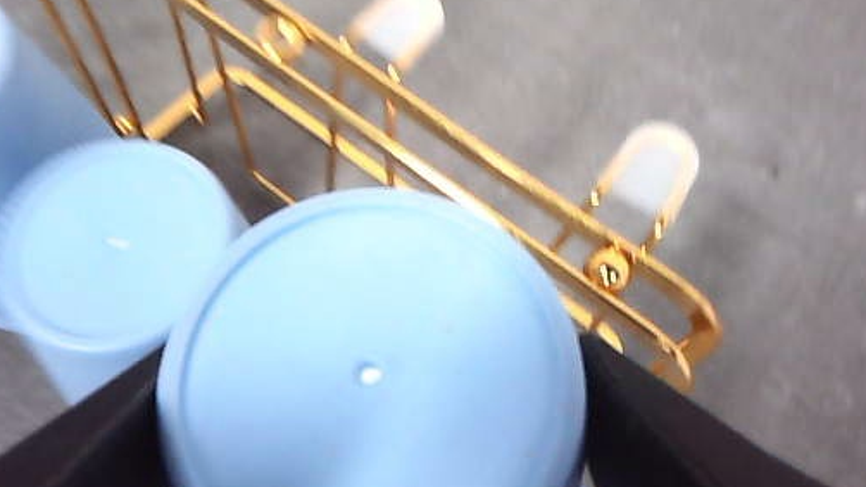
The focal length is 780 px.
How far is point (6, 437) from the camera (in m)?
0.31
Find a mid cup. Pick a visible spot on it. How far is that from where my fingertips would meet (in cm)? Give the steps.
Where the fingertips would meet: pixel (384, 365), depth: about 12.3 cm
Mid cup: pixel (107, 252), depth: about 18.7 cm
Ahead = object depth - fingertip depth = 18.7 - 12.3 = 6.4 cm
Right of the fingertips: about -6.6 cm
Down from the fingertips: about -1.2 cm
Distance = sqrt(ahead^2 + right^2 + down^2) = sqrt(6.4^2 + (-6.6)^2 + (-1.2)^2) = 9.3 cm
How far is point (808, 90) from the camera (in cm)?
37.5
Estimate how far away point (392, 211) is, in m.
0.12
